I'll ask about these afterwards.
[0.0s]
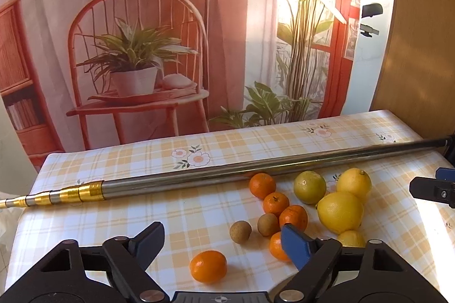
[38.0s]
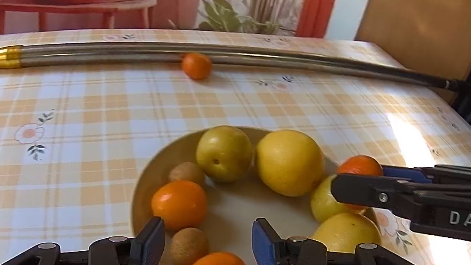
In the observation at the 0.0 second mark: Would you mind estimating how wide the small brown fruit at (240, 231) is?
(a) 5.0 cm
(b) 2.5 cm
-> b
